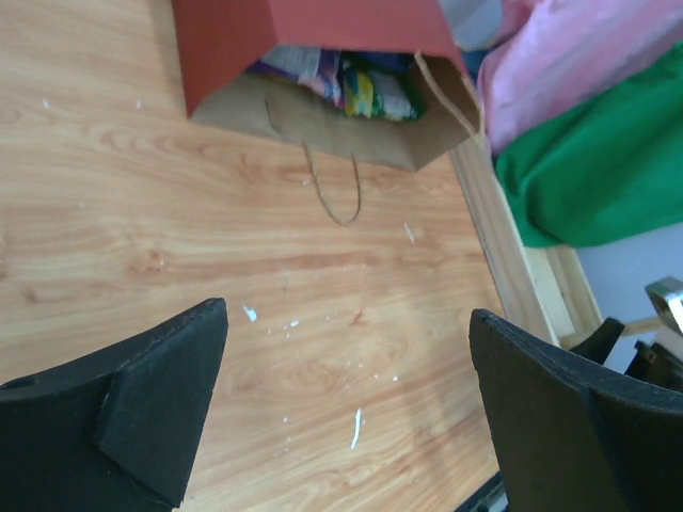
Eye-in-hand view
With respect to the fingers, the green packet is located on the right.
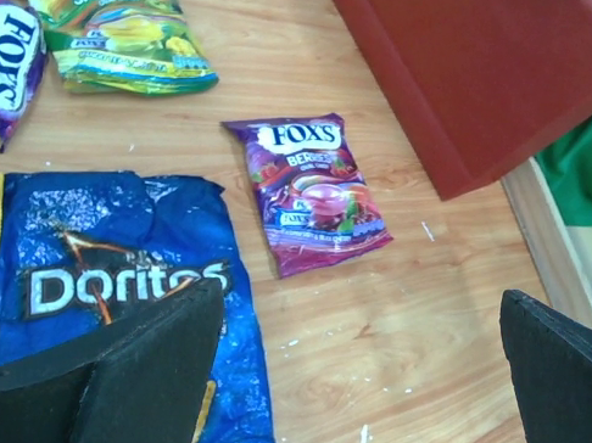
With respect to the fingers, the green packet at pixel (117, 32) is located on the left.
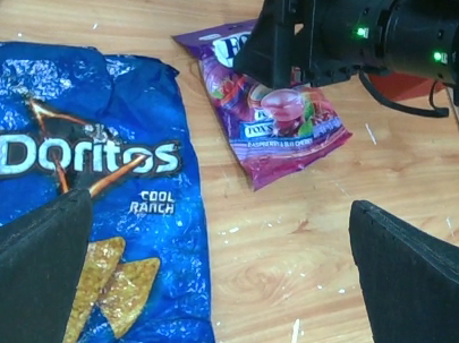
With respect to the fingers, the purple packet at pixel (280, 129) is located on the right.
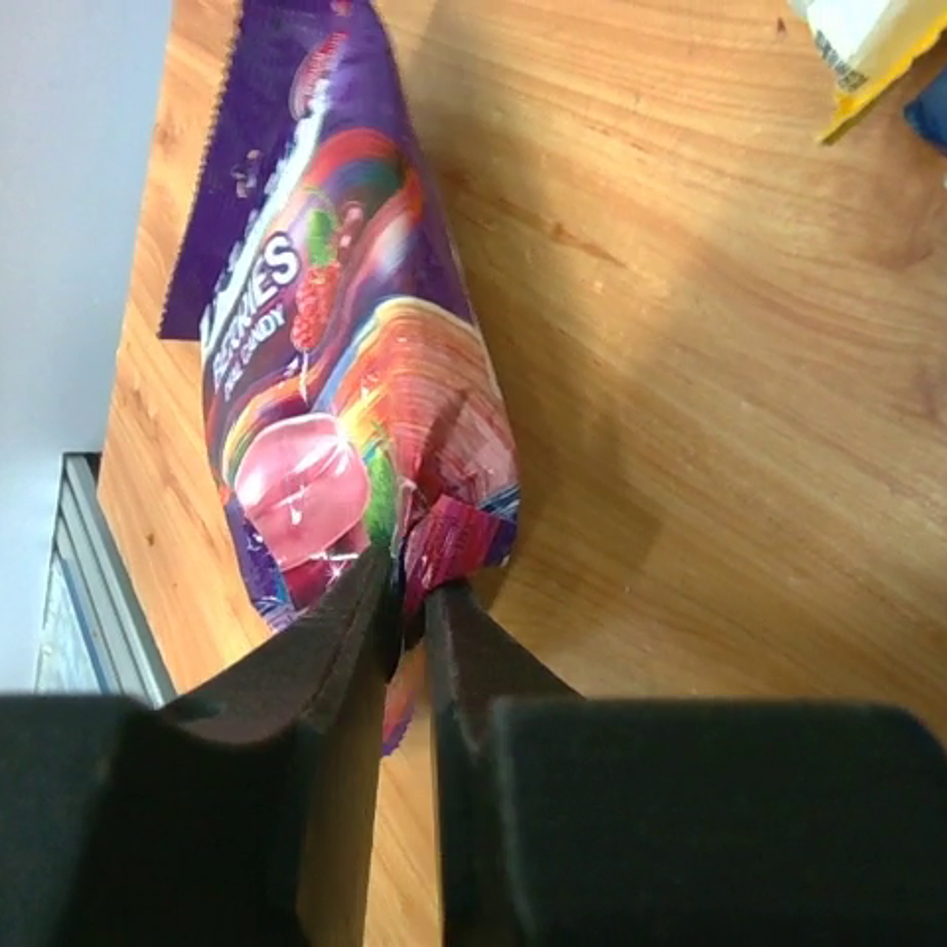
With respect to the fingers, the glossy purple packet is located on the left.
